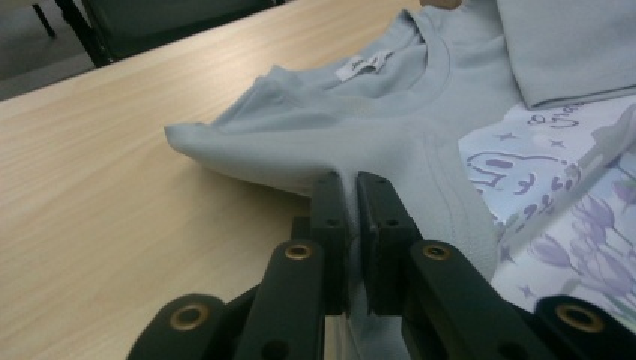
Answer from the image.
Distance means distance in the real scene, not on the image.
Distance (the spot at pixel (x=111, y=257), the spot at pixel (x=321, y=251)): 6.1 in
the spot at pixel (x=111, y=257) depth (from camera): 6.9 in
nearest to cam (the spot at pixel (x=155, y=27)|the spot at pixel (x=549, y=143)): the spot at pixel (x=549, y=143)
